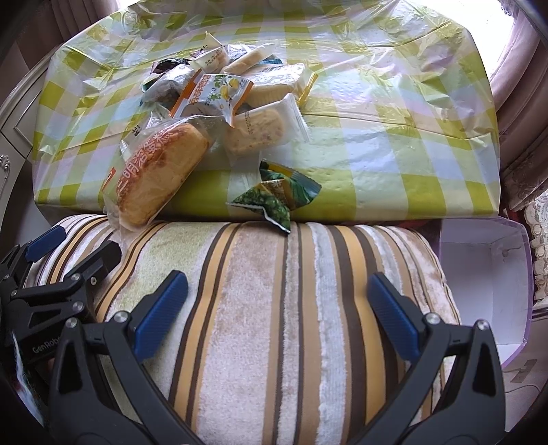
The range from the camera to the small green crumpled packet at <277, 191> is 5.9 in.
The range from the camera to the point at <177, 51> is 12.5 in.
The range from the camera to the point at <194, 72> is 8.2 in.
